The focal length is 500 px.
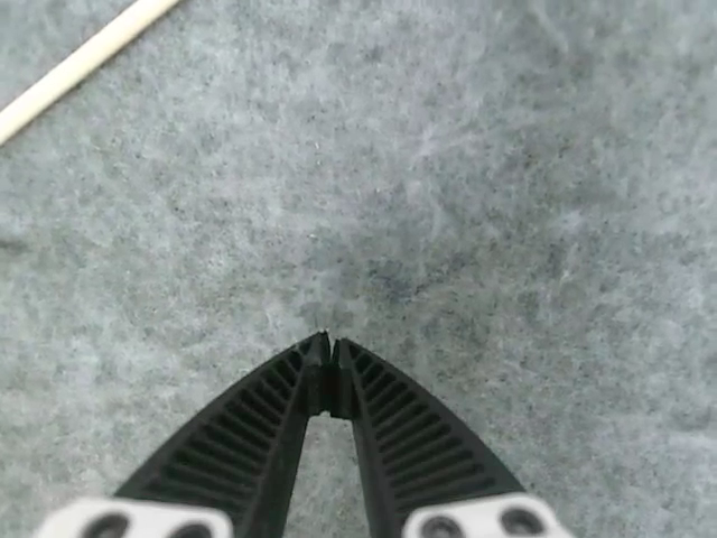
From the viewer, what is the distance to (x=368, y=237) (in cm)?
13.9

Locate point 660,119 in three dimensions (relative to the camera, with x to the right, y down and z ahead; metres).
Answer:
(0.082, -0.042, 0.143)

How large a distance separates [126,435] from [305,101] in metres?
0.103

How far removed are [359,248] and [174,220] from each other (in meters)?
0.051

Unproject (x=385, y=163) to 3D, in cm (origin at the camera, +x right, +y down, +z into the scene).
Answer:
(0.4, -3.0, 14.0)

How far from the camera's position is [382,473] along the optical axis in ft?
0.279

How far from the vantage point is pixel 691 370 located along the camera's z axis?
14.4cm

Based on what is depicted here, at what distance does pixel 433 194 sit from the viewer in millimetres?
140

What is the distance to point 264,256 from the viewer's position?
13.9cm

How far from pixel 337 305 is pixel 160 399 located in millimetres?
54

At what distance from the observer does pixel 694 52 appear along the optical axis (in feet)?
0.468

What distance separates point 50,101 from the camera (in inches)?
5.23

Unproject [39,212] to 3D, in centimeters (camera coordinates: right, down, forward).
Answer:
(-8.8, -1.5, 13.6)

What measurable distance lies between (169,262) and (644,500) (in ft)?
0.487

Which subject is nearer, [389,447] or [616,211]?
[389,447]

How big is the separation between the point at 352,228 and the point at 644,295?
85 mm

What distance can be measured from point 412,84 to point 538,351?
82 millimetres

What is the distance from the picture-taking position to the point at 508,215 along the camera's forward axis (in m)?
0.141

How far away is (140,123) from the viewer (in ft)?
0.449

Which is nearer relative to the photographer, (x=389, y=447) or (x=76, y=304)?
(x=389, y=447)
